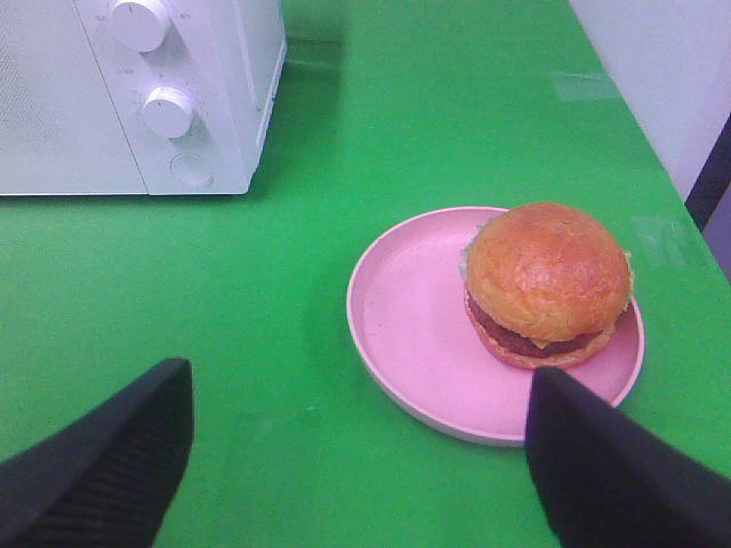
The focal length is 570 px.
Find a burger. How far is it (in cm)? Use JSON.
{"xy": [547, 280], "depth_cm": 33.4}
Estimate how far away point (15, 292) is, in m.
0.463
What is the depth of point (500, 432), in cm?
36.9
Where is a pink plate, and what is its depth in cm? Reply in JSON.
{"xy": [411, 331], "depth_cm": 42.3}
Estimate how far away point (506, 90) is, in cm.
65.1
